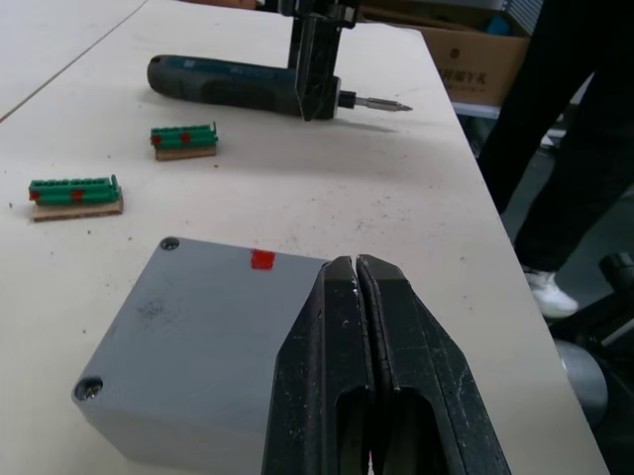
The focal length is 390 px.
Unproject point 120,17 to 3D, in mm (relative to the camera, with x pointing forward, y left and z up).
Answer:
(509, 263, 291)

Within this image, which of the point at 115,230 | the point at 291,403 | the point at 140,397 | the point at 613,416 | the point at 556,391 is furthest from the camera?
the point at 613,416

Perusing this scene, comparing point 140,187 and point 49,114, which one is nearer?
point 140,187

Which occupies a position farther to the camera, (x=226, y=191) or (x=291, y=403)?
(x=226, y=191)

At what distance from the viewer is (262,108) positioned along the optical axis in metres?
0.356

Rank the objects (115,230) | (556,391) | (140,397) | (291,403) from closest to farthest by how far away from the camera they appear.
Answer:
(291,403) < (140,397) < (556,391) < (115,230)

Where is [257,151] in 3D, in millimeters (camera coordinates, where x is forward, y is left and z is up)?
(311, 49, 68)

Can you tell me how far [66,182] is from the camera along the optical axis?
239 millimetres

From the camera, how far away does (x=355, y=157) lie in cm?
32.0

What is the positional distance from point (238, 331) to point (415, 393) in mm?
91

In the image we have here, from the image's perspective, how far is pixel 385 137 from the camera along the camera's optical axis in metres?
0.349

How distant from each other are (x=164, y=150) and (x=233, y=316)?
7.75 inches

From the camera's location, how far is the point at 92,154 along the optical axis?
11.27 inches

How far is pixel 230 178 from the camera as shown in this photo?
0.284m

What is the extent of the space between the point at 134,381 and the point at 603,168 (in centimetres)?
99.5

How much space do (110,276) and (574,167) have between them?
3.138 feet

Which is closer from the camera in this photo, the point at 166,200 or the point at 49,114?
the point at 166,200

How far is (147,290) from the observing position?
144mm

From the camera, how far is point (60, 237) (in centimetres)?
22.5

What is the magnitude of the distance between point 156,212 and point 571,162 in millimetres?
917

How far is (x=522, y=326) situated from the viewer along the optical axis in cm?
21.6

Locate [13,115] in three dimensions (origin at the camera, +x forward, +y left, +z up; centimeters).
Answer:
(31.2, 24.8, 9.9)

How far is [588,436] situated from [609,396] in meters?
0.165
